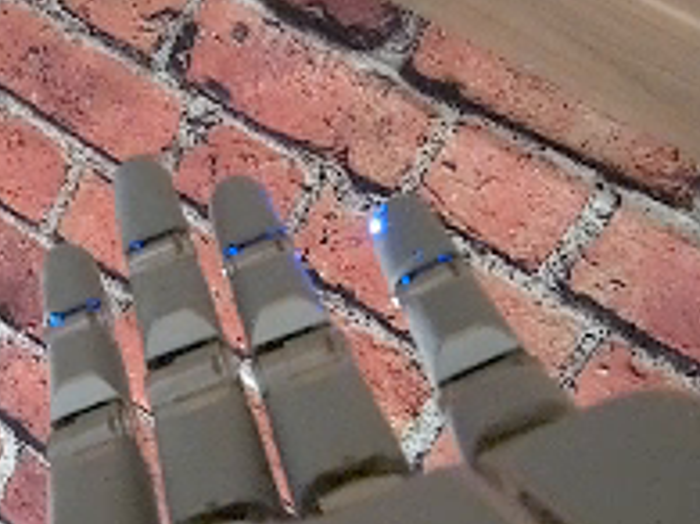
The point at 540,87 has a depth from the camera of 58.2 cm.
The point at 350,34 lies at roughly 58.3 cm from the camera.
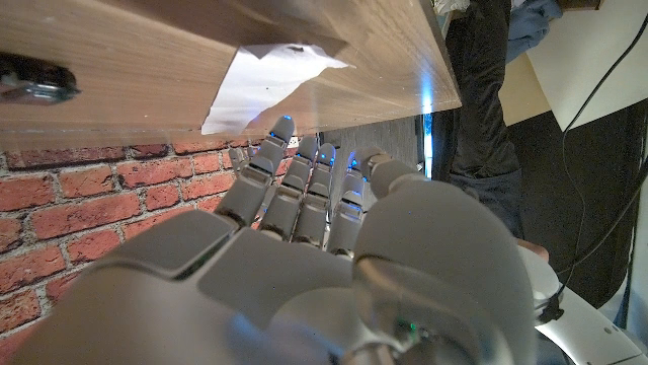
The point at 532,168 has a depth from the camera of 153.6 cm.
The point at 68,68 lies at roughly 14.6 cm from the camera.
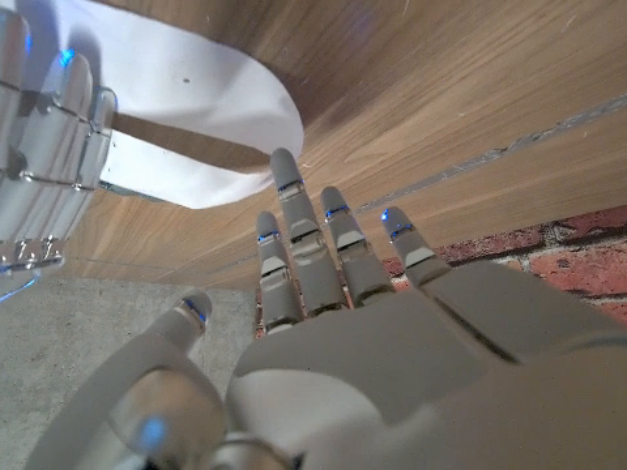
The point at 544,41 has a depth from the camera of 18.4 cm.
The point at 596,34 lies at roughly 18.4 cm from the camera.
